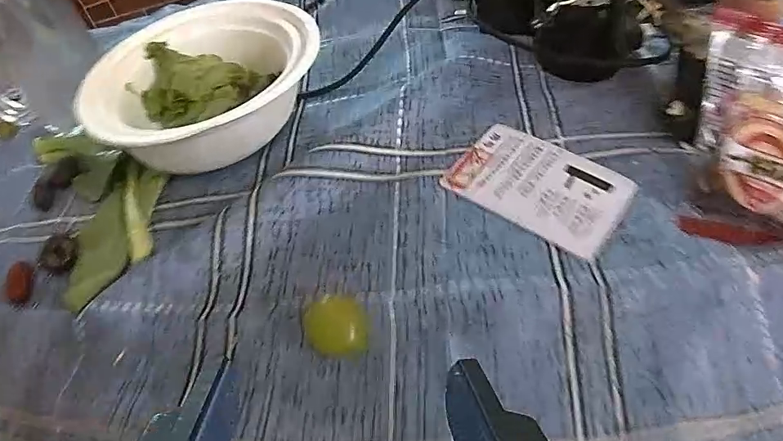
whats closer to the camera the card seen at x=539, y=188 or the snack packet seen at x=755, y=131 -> The snack packet is closer to the camera.
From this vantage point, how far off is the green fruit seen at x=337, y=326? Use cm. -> 18.2 cm or so.
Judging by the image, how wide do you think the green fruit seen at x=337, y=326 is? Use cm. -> It measures about 2.6 cm.
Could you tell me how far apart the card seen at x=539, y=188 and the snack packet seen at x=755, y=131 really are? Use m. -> Roughly 0.106 m.
